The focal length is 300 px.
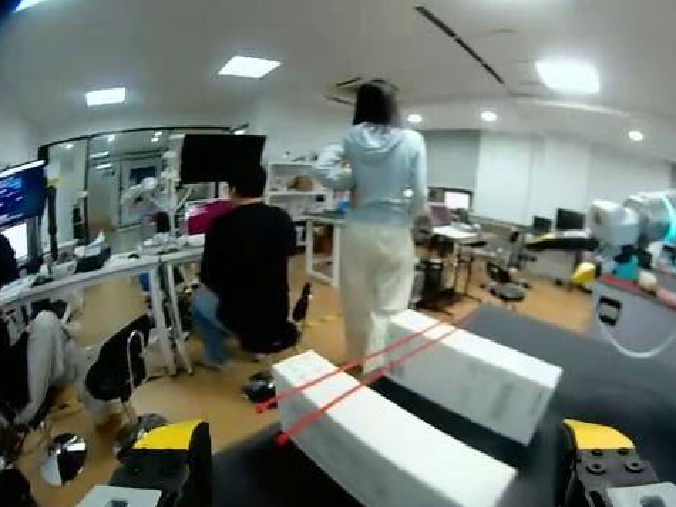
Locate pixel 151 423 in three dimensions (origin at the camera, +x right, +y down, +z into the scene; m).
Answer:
(-0.997, 0.793, 1.140)

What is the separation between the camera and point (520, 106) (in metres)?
3.196

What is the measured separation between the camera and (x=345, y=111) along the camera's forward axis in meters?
5.128

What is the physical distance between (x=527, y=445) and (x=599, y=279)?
156.2cm

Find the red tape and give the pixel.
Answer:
(370, 385)

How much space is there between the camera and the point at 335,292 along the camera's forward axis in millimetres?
3198

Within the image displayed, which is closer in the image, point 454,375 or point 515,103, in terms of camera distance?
point 454,375

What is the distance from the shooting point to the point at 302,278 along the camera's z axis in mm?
3641

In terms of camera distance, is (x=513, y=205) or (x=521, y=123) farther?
(x=513, y=205)

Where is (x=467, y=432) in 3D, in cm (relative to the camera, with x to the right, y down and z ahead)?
(17.9, 25.2, 34.5)

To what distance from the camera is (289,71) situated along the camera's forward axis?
333.3cm

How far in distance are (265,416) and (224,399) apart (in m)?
0.294

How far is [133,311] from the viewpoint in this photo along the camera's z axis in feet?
8.203

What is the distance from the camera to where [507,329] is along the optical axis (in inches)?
26.41

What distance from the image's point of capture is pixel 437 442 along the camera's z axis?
215 mm

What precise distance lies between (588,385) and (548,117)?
433.1cm

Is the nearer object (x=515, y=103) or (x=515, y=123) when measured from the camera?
(x=515, y=103)

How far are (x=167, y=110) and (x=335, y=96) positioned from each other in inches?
114.06
